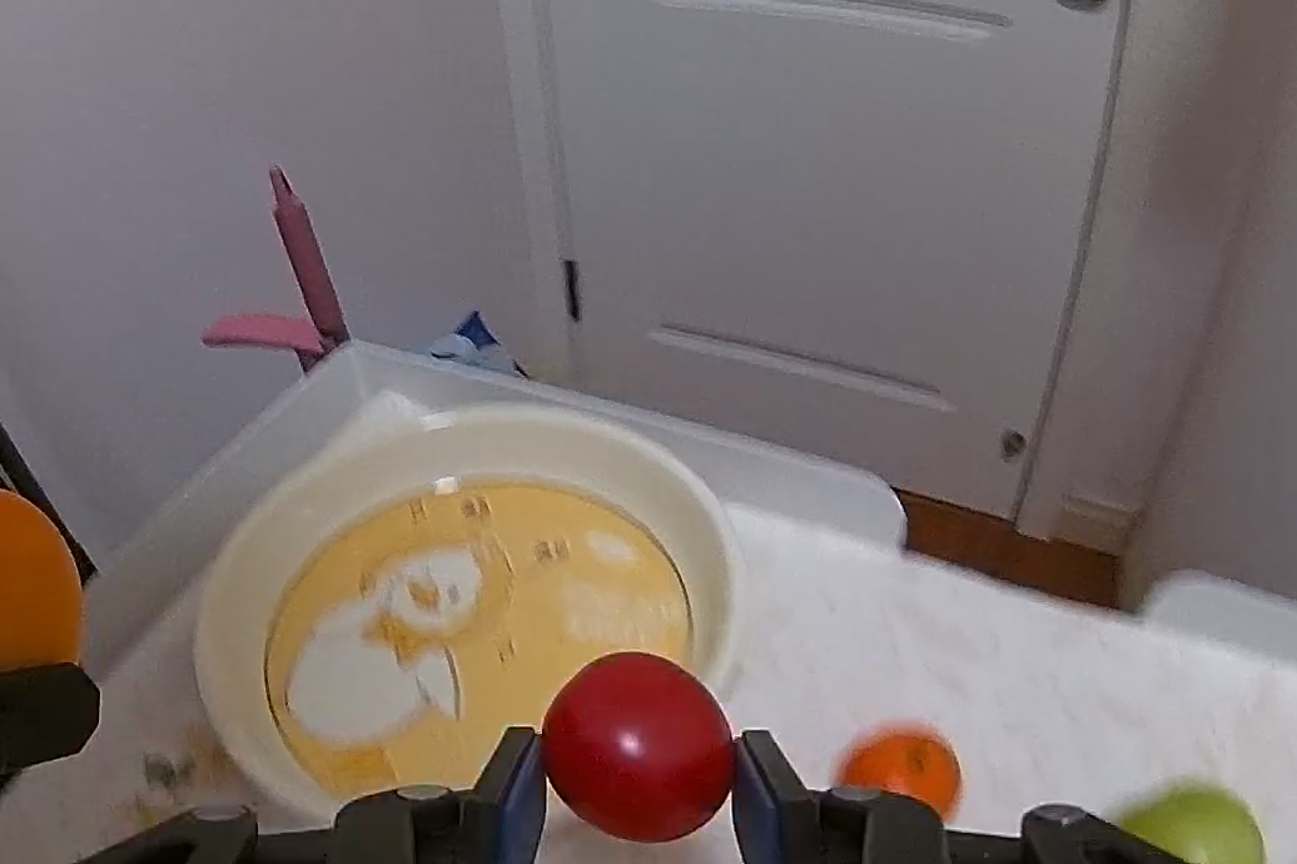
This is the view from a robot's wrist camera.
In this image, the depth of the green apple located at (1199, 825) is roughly twenty-three centimetres.
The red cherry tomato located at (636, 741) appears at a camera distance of thirteen centimetres.
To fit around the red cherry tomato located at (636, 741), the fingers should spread three centimetres.
